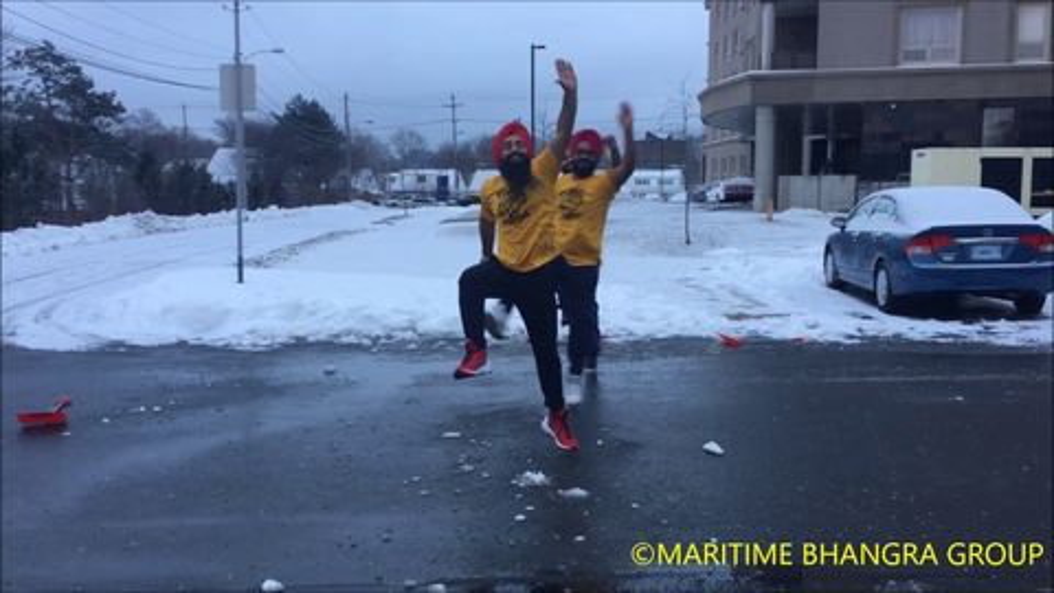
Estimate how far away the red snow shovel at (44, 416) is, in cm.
718.0
